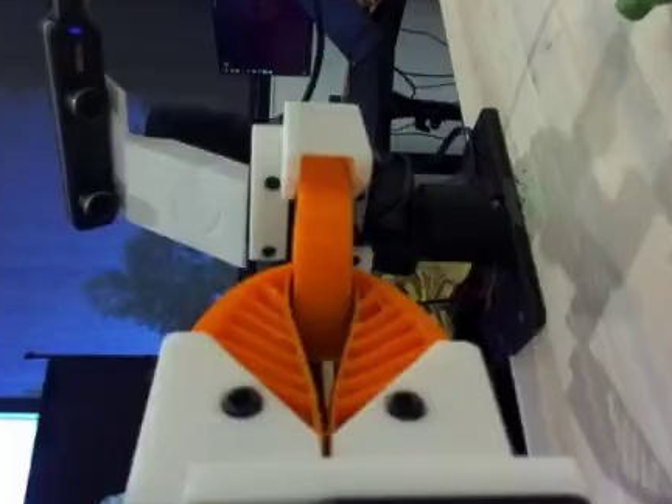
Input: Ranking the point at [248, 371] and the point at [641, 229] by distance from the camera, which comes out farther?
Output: the point at [641, 229]
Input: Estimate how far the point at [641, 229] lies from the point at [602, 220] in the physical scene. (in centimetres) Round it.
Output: about 4 cm
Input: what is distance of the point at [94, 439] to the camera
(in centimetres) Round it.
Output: about 170 cm
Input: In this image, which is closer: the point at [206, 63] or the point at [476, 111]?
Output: the point at [476, 111]
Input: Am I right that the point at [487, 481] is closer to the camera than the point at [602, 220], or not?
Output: yes
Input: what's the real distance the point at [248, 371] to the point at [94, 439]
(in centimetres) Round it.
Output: about 180 cm
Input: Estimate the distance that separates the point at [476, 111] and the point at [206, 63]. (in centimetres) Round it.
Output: about 330 cm
